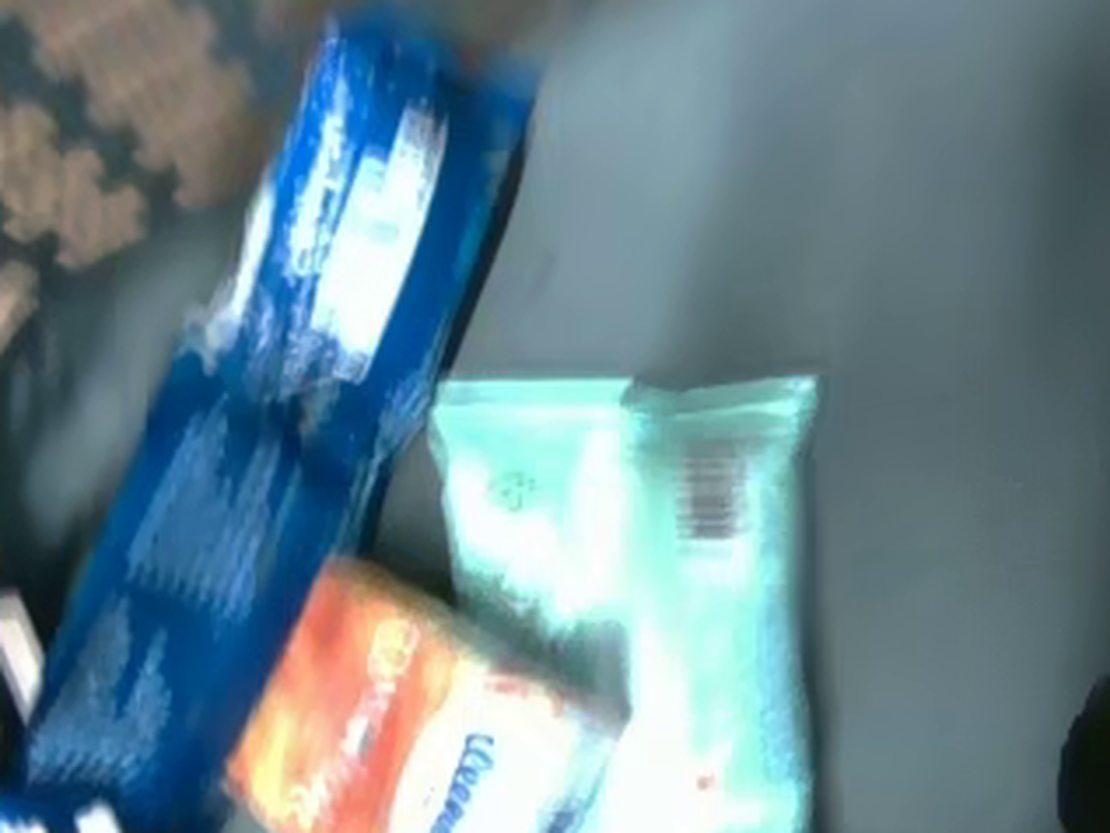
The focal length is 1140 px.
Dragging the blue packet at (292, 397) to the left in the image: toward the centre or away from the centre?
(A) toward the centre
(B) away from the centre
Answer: (B) away from the centre
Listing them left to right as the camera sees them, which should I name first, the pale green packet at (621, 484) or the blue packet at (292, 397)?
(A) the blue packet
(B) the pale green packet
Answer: (A) the blue packet
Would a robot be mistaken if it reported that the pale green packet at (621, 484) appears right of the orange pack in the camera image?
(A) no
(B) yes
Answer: (A) no
